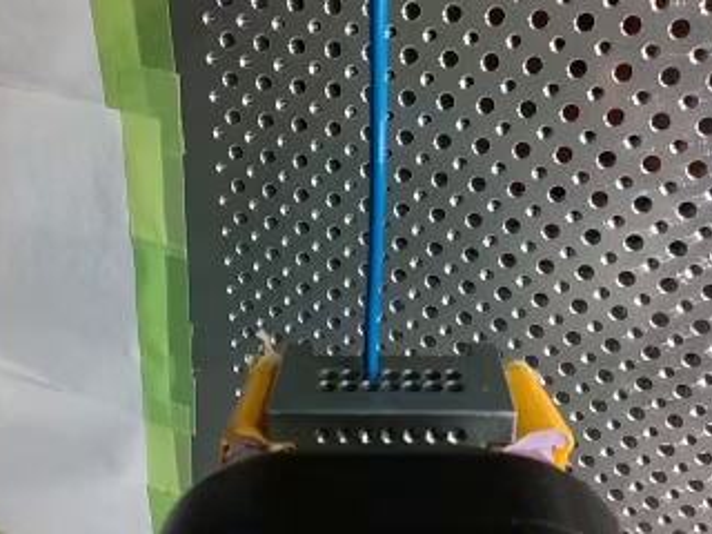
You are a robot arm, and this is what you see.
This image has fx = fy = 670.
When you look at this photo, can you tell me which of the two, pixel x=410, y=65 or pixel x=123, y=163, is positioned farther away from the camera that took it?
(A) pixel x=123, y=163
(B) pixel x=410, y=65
A

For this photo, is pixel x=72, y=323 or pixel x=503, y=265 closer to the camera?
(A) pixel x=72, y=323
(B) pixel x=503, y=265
B

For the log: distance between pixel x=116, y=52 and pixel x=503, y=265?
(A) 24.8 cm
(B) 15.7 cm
A

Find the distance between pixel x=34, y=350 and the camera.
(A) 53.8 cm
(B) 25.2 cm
A

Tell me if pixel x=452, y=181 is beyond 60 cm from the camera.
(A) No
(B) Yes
A

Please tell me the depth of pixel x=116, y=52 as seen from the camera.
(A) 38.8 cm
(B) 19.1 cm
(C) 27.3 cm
A

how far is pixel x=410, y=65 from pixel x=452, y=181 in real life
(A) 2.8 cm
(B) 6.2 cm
B

